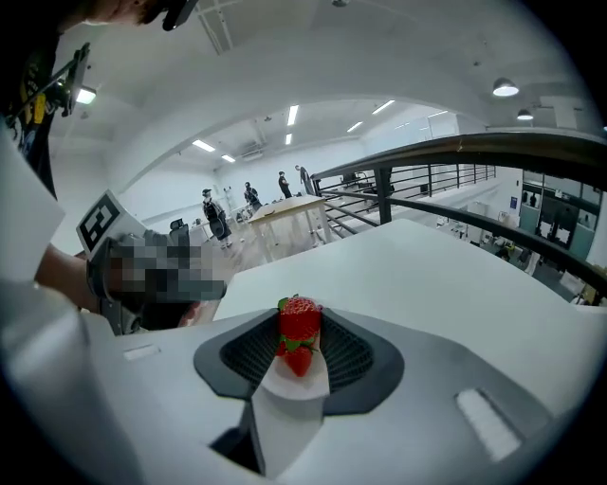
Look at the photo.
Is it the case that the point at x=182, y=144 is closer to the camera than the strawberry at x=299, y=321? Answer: No
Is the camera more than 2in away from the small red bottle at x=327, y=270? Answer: No small red bottle in view, so I can't say.
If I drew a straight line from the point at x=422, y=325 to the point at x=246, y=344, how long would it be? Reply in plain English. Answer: It's about 8.5in.
